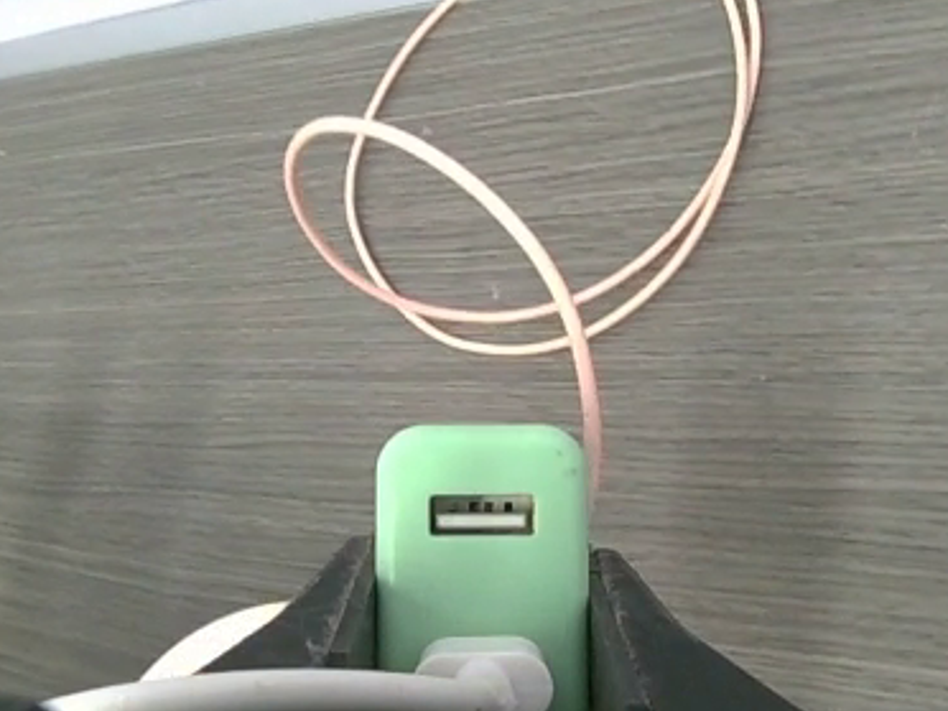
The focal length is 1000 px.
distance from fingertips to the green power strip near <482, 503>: 1.1 inches.
